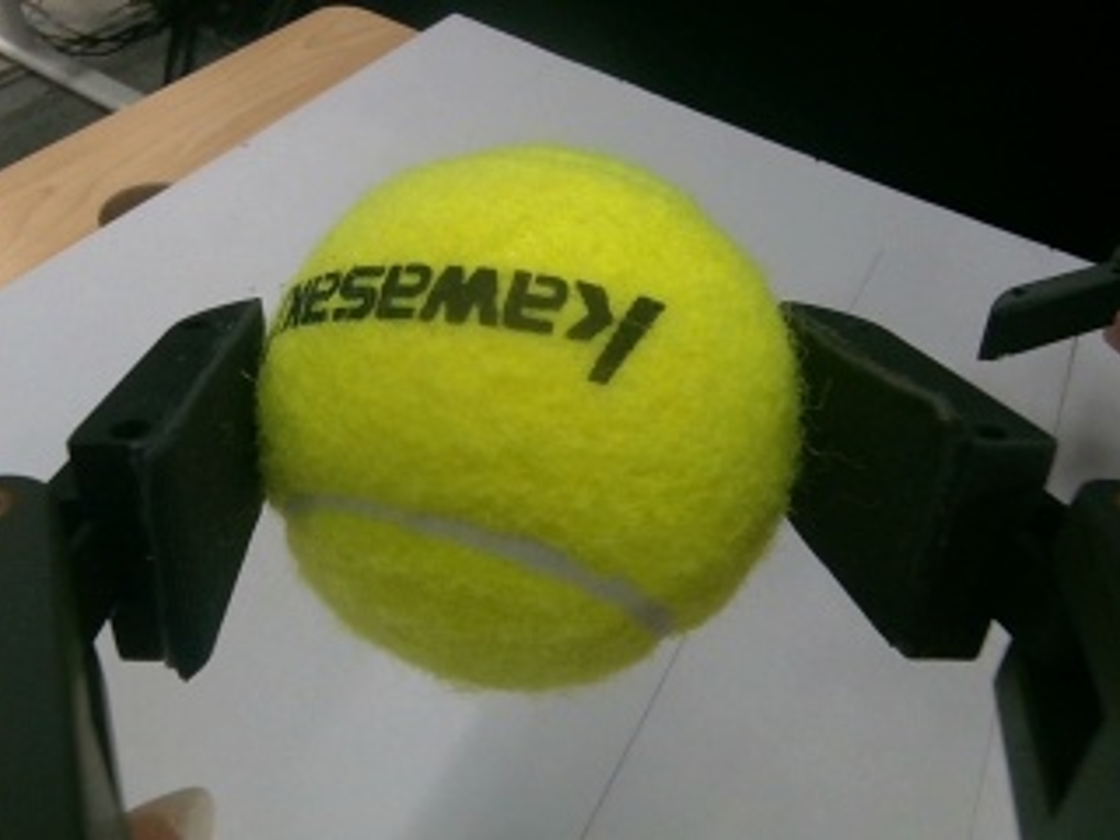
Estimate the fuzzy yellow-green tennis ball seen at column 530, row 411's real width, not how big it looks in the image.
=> 6.4 centimeters
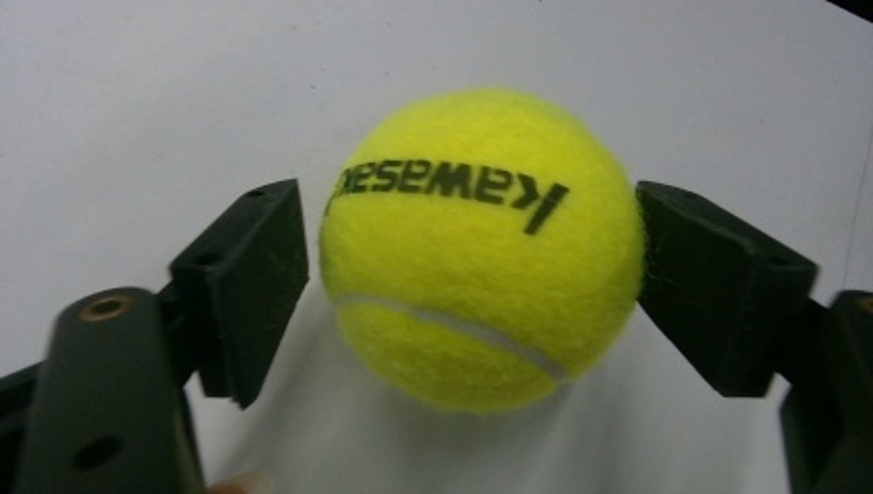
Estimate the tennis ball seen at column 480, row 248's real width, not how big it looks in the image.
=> 5.2 centimeters
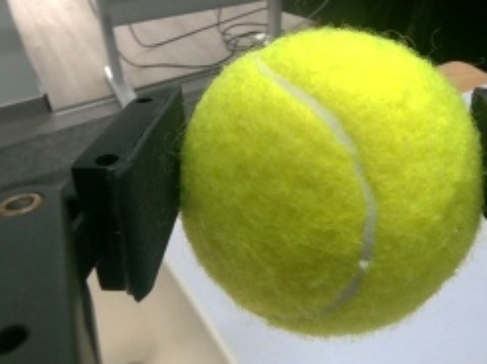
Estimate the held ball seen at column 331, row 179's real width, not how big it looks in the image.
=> 6.7 centimeters
